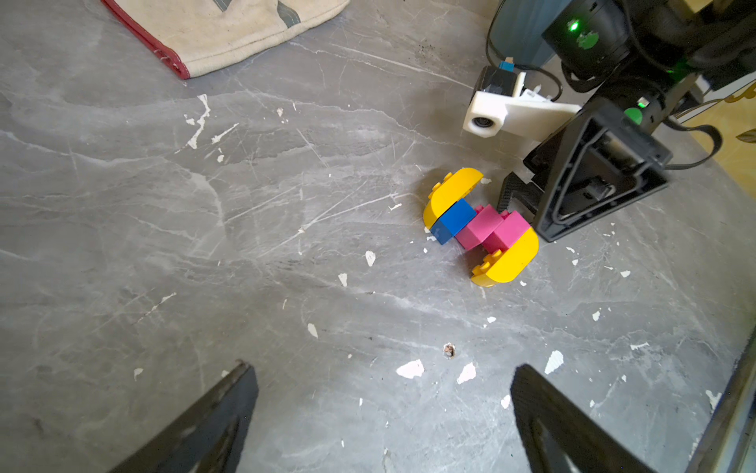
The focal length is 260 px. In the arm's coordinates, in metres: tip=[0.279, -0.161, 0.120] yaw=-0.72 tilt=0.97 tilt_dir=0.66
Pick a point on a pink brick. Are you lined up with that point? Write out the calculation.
Pink brick: pixel (505, 235)
Spot straight below the gripper: (339, 375)
Error right in the image ≈ 0.134 m
Error up in the image ≈ 0.103 m
Image right, in the arm's axes = (cos(yaw), sin(yaw)) = (cos(-0.72), sin(-0.72)) = (0.752, -0.659)
Image up, in the arm's axes = (-sin(yaw), cos(yaw)) = (0.659, 0.752)
Move = error right × image right + error up × image up = 0.134 × (0.752, -0.659) + 0.103 × (0.659, 0.752) = (0.169, -0.011) m
Target = tip + move = (0.279, -0.161) + (0.169, -0.011) = (0.448, -0.172) m
Length of the move = √(0.169² + (-0.011)²) = 0.169 m
Lined up (within 0.02 m)? 0.169 ≥ 0.02, so no
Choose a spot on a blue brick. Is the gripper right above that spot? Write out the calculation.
Blue brick: pixel (460, 214)
Spot straight below the gripper: (339, 375)
Error right in the image ≈ 0.097 m
Error up in the image ≈ 0.122 m
Image right, in the arm's axes = (cos(yaw), sin(yaw)) = (cos(-0.72), sin(-0.72)) = (0.752, -0.659)
Image up, in the arm's axes = (-sin(yaw), cos(yaw)) = (0.659, 0.752)
Move = error right × image right + error up × image up = 0.097 × (0.752, -0.659) + 0.122 × (0.659, 0.752) = (0.153, 0.028) m
Target = tip + move = (0.279, -0.161) + (0.153, 0.028) = (0.432, -0.133) m
Length of the move = √(0.153² + 0.028²) = 0.156 m
Lined up (within 0.02 m)? 0.156 ≥ 0.02, so no
